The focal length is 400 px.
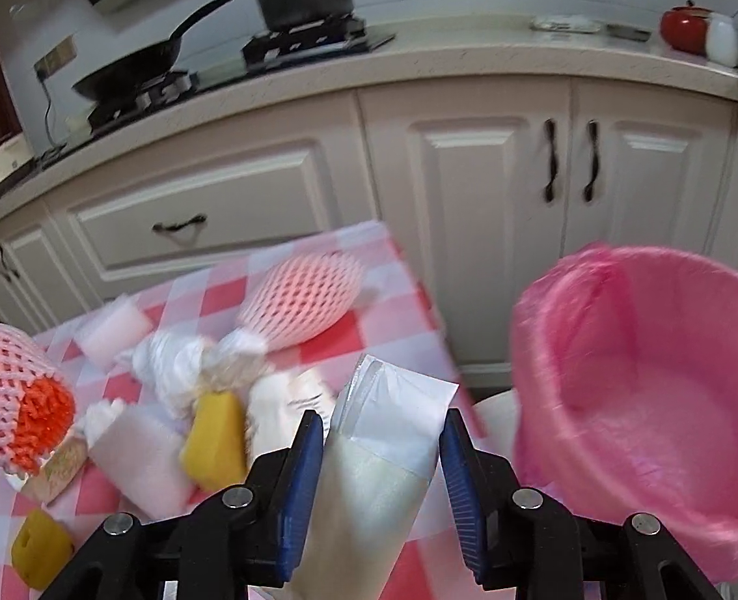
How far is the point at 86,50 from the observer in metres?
0.923

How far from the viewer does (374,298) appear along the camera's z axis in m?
0.389

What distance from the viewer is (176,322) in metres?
0.424

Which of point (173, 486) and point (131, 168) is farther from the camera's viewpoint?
point (131, 168)

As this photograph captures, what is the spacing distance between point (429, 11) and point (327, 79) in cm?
63.3

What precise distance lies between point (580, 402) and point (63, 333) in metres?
0.680

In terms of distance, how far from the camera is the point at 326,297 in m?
0.334

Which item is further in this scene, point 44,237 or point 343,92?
point 44,237

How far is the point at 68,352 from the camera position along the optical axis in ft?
1.415

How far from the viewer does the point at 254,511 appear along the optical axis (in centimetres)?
7.2

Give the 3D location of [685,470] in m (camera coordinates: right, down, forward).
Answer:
(0.273, 0.142, 0.241)

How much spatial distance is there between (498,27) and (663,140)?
1.992ft

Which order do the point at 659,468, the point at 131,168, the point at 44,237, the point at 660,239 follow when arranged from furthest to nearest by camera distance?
the point at 44,237 → the point at 131,168 → the point at 660,239 → the point at 659,468

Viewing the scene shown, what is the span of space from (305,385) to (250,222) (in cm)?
48.1

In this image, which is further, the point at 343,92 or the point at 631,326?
the point at 343,92

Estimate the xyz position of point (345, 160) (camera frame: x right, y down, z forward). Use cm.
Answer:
(-3.5, -20.7, 57.1)

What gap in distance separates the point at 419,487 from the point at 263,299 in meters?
0.238

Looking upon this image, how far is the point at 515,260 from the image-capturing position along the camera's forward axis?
644mm

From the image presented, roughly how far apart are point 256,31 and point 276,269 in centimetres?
96.7

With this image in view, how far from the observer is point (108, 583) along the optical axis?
44 mm

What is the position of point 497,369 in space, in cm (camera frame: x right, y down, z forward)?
(27.8, 14.7, 82.7)

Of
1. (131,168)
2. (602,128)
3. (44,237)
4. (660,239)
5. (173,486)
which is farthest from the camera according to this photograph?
(44,237)

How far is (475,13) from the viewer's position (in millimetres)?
821
